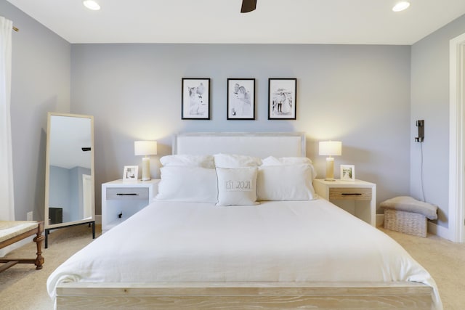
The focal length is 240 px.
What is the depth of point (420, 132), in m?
3.240
